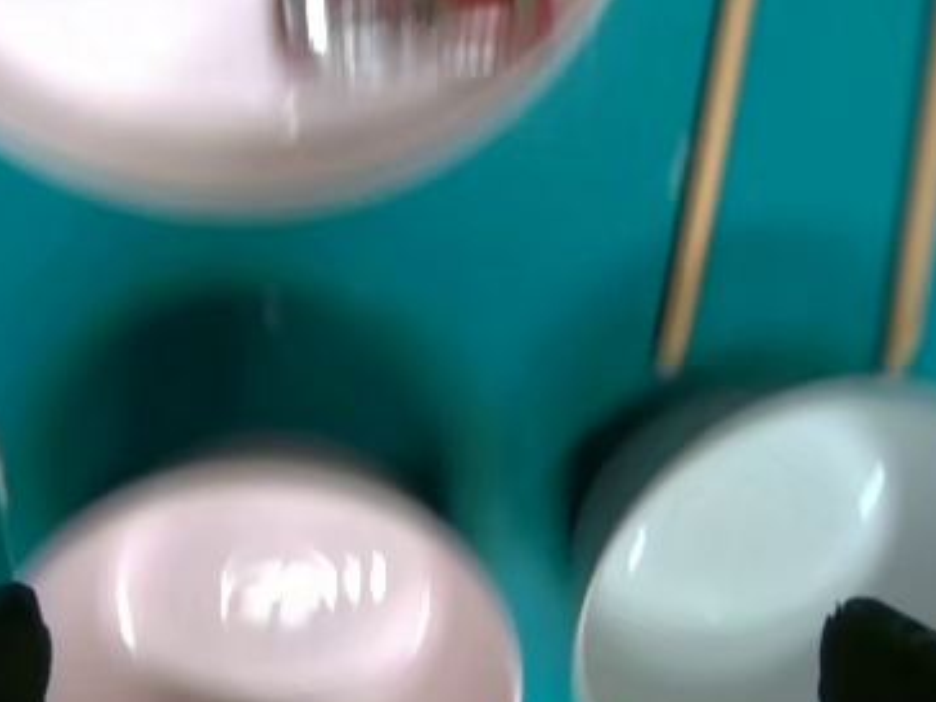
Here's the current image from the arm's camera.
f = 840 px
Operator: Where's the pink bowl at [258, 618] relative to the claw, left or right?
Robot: left
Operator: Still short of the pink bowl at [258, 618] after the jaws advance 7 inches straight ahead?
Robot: no
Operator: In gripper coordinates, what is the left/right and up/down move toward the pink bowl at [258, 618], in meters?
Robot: left 0.046 meters, then down 0.087 meters
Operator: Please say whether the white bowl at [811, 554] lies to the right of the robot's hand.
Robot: yes
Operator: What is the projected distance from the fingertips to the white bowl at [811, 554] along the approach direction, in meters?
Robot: 0.115 meters
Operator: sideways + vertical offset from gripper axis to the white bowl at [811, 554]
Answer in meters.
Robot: right 0.106 meters, then down 0.087 meters
